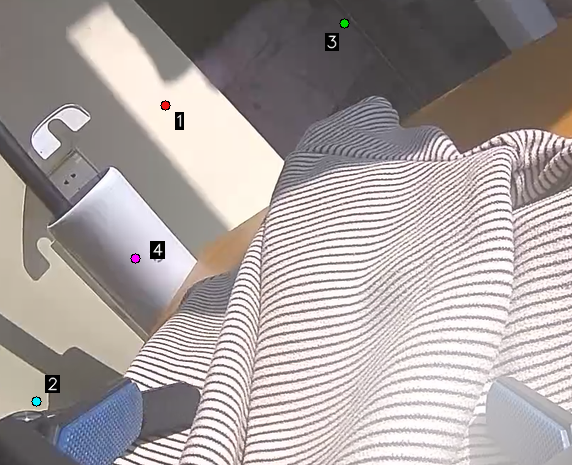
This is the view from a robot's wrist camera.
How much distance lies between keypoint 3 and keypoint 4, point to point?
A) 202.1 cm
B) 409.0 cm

A

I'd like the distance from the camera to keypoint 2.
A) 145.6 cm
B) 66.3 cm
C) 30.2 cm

B

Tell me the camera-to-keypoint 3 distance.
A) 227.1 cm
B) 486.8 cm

A

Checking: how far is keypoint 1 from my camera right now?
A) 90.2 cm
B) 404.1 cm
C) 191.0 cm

A

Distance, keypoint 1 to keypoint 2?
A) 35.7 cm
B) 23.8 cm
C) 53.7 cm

C

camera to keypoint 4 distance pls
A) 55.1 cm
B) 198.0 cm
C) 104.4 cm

A

